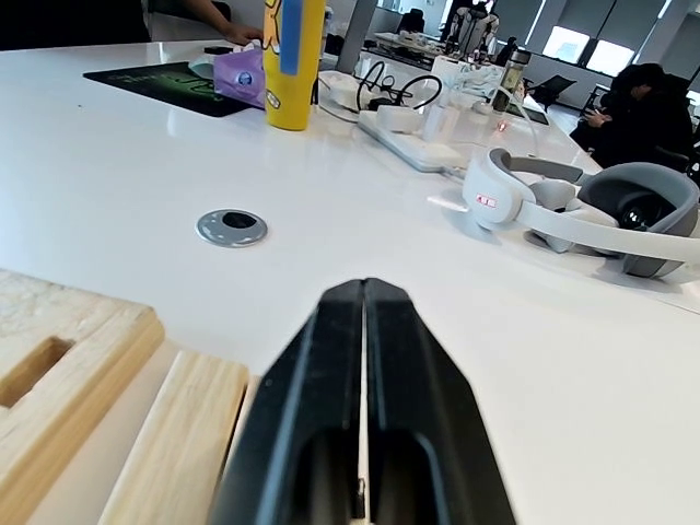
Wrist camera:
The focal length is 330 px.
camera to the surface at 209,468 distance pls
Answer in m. approximately 0.133 m
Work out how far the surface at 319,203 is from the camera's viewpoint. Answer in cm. approximately 37.2 cm
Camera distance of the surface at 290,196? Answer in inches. approximately 14.6 in
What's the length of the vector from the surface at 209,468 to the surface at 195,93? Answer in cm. approximately 64.5 cm
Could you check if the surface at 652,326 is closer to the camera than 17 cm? no
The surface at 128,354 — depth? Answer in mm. approximately 161 mm
